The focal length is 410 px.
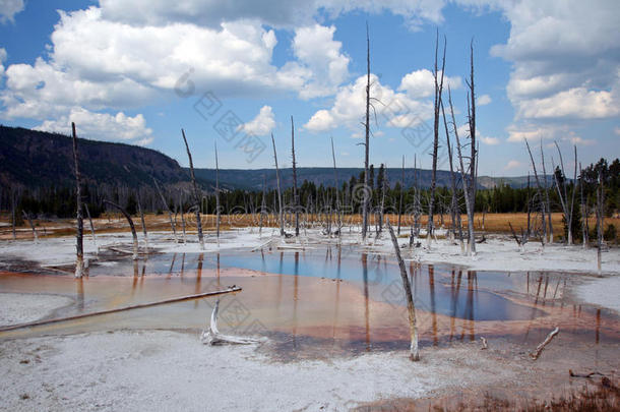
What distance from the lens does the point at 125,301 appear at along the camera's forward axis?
1463 cm

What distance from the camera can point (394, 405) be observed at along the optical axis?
7020 millimetres

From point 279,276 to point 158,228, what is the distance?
4261 cm

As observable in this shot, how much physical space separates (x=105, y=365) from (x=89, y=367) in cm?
28

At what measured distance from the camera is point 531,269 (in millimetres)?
21188

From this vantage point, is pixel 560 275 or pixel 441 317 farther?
pixel 560 275

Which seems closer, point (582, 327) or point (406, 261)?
point (582, 327)

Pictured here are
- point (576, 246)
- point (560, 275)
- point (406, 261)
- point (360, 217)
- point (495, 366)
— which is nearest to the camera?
point (495, 366)

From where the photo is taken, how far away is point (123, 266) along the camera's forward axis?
2323 cm

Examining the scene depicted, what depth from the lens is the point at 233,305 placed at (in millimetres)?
14438

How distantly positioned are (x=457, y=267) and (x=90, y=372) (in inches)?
746

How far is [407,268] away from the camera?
22.3 meters

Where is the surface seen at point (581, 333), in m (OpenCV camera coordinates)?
(7.31, 3.42, 11.09)

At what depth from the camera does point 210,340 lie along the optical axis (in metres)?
9.77

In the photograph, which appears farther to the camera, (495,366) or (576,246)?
(576,246)

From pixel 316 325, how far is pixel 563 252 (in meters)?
21.8

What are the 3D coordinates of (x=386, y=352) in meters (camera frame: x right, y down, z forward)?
(1.78, 3.40, 9.57)

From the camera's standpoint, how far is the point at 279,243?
3731cm

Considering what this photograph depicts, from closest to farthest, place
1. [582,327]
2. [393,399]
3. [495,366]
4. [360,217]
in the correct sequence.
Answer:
[393,399] < [495,366] < [582,327] < [360,217]

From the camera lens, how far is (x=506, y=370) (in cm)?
844

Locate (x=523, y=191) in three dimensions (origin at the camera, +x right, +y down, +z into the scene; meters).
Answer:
(41.47, -2.76, 79.94)

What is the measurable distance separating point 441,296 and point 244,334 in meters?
8.33

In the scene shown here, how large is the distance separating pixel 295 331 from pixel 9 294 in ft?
37.4
